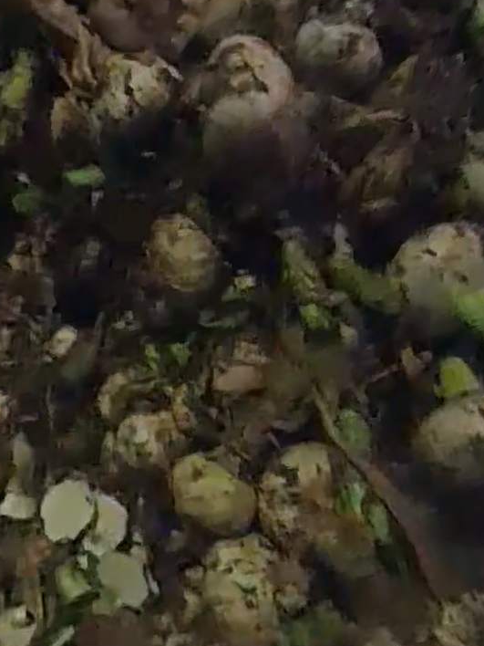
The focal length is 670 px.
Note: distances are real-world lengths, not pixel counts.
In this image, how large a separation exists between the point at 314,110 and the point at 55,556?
1.043 feet

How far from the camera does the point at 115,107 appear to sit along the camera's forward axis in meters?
0.33

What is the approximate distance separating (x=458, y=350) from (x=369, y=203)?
0.09 metres

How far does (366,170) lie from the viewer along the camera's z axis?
345 mm

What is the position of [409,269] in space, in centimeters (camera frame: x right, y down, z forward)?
(7.9, -2.6, 32.3)

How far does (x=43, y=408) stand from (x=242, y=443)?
0.18 m

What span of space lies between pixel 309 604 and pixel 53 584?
0.560 ft

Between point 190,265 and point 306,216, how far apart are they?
0.07 metres

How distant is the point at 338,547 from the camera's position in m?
0.33

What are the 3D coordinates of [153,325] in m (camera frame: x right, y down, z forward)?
(-0.056, 0.001, 0.416)

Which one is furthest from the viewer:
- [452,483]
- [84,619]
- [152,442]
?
[84,619]

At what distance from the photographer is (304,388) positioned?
35.5 cm

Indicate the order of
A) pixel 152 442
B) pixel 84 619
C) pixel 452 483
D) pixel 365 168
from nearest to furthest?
pixel 452 483
pixel 365 168
pixel 152 442
pixel 84 619

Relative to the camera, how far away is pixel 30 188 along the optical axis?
1.483 feet

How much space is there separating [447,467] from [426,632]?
0.235 feet

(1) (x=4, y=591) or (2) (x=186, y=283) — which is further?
(1) (x=4, y=591)

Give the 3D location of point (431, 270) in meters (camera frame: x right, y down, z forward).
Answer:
(0.088, -0.025, 0.319)

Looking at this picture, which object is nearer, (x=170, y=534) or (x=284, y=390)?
(x=284, y=390)

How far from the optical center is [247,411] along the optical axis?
36.2 cm

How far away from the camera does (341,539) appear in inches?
13.09

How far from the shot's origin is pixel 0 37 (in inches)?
14.44

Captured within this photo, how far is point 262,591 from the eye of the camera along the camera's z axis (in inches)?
13.44

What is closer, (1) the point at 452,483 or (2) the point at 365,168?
(1) the point at 452,483
